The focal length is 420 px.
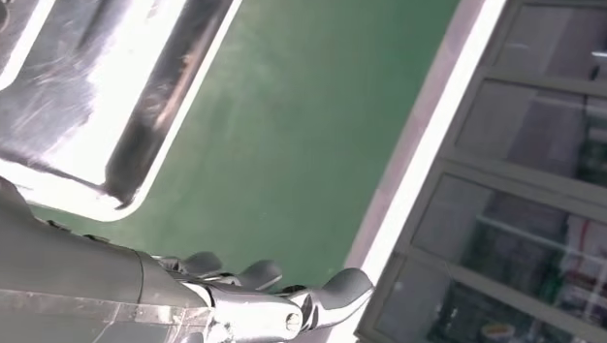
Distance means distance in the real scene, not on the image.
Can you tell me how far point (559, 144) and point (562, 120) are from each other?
0.157 m

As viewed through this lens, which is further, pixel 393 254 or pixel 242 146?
pixel 393 254

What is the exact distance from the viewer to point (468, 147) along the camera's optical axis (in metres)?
2.862

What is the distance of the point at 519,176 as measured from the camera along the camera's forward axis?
2.708 metres

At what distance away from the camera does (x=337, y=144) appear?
0.571 meters

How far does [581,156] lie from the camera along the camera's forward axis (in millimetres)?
2613

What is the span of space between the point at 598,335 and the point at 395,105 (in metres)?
2.405

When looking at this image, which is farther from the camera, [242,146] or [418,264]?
[418,264]

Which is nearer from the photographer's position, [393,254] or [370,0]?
[370,0]

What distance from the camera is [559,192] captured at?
2.598 metres

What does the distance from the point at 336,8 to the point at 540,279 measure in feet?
8.371

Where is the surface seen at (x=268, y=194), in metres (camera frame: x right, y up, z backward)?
(-0.043, -0.027, -0.492)

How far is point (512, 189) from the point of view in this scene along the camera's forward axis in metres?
2.698

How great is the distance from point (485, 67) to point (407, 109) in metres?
2.592

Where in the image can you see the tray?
[98,66]

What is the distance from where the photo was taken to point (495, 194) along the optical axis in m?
2.728

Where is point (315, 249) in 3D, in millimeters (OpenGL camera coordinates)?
(16, -113, -607)

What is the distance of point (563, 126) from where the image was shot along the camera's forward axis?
2.691 m
